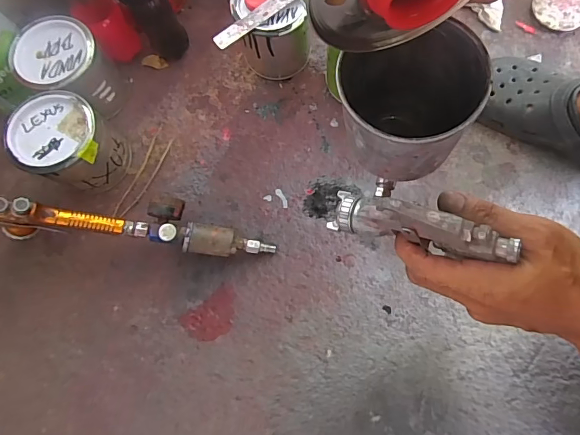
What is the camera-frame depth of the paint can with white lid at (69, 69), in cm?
56.4
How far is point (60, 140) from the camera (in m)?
0.481
